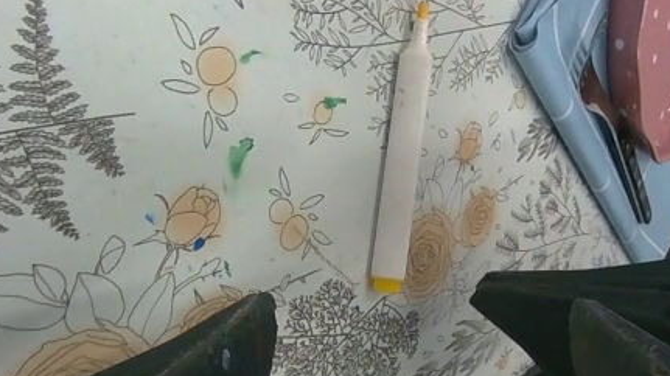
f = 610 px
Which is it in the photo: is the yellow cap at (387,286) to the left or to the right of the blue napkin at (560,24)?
left
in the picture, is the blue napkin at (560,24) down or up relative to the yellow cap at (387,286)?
up
